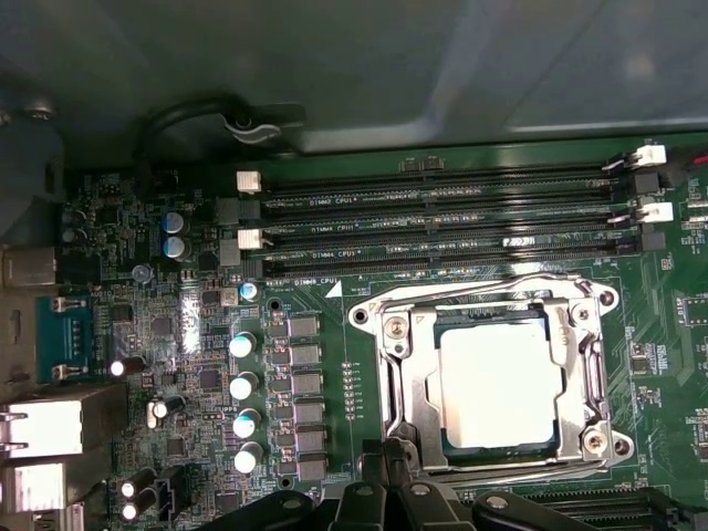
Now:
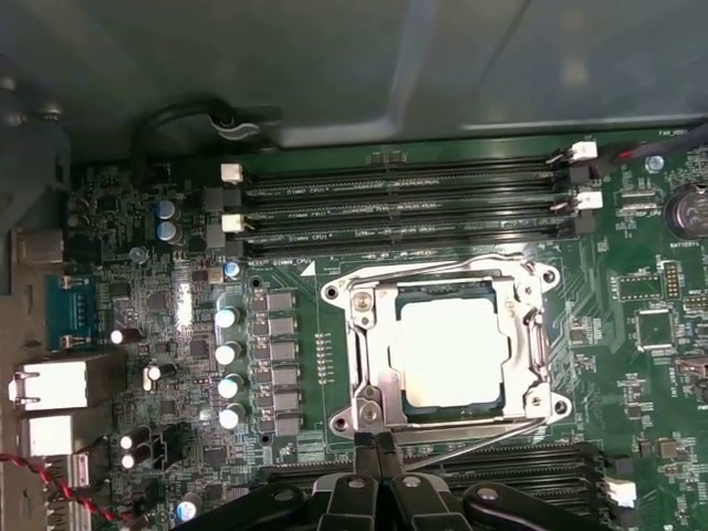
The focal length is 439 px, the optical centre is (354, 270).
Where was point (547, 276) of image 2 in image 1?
[604, 297]
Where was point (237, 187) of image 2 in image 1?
[254, 198]
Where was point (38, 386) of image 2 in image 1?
[25, 430]
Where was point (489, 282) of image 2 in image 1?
[540, 305]
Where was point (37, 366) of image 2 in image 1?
[24, 406]
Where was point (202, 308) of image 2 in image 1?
[214, 333]
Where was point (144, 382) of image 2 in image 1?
[148, 418]
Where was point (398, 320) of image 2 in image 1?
[437, 348]
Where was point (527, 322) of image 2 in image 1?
[582, 350]
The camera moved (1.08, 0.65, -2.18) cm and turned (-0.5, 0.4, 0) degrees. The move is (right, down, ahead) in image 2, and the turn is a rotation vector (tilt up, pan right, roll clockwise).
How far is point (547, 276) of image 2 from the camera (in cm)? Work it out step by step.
In image 1: (604, 297)
Lens distortion: small
With the camera's turn undone = (604, 297) rotated by (0.5, -0.4, 0) degrees = (600, 293)
Parallax in x = 600 − 547 = 53 px
Pixels from centre = 600 − 354 = 246 px
Depth = (focal length × move right − pixels from centre × move ahead) ÷ parallax = (439 × 1.08 − 246 × (-2.18)) ÷ 53 = (474.12 − (-536.28)) ÷ 53 = 1010.4 ÷ 53 = 19.1 cm
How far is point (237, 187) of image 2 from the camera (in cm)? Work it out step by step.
In image 1: (254, 198)
Lens distortion: small
With the camera's turn undone = (254, 198) rotated by (0.5, -0.4, 0) degrees = (251, 194)
Parallax in x = 251 − 237 = 14 px
Pixels from centre = 251 − 354 = -103 px
Depth = (focal length × move right − pixels from centre × move ahead) ÷ parallax = (439 × 1.08 − (-103) × (-2.18)) ÷ 14 = (474.12 − 224.54) ÷ 14 = 249.58 ÷ 14 = 17.8 cm
